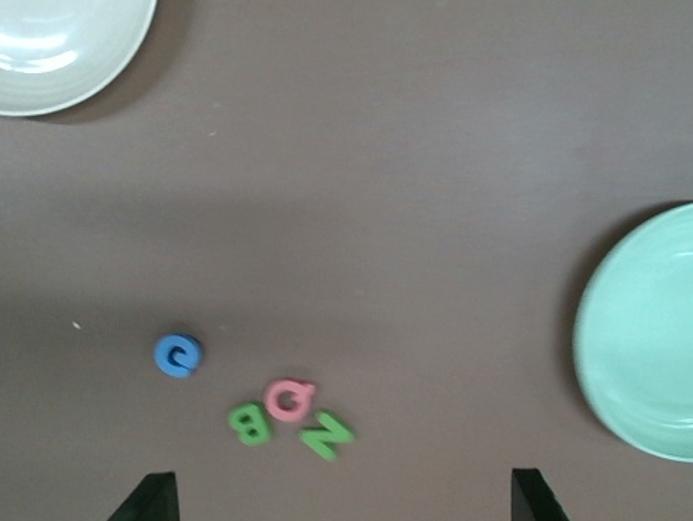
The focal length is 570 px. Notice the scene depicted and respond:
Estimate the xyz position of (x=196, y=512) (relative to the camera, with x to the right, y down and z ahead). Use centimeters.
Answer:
(-11.9, 20.2, 45.3)

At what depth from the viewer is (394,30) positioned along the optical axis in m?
0.396

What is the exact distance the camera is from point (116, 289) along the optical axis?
42.9 cm

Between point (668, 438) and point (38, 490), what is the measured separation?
0.495 m

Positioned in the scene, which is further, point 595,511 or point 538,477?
point 595,511

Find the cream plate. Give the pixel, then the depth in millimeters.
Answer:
[28, 9], 394 millimeters

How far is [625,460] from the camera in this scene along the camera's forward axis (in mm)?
434

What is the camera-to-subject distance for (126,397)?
17.36 inches

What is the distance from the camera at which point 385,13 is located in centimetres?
39.5

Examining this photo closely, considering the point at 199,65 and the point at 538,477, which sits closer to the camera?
the point at 538,477

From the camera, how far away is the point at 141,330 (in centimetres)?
43.3

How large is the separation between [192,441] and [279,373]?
0.089 meters

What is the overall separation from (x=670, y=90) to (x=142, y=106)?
0.378m

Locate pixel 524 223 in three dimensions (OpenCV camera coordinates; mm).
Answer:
(131, -28, 411)

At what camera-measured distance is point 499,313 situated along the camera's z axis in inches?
16.57

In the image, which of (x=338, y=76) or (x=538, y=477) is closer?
(x=538, y=477)

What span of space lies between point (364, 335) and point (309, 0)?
9.51 inches

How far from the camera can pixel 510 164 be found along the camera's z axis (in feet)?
1.331
